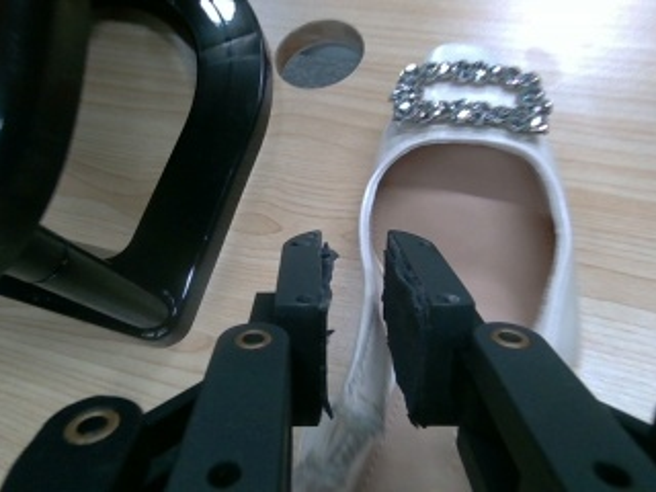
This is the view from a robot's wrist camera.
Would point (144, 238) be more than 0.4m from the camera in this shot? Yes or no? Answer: no
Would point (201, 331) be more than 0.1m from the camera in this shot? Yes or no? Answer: yes
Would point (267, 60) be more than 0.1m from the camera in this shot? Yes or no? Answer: yes
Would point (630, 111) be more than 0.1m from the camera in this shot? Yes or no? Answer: yes
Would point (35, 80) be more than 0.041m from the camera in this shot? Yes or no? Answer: yes
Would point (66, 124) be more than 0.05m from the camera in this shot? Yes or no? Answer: yes
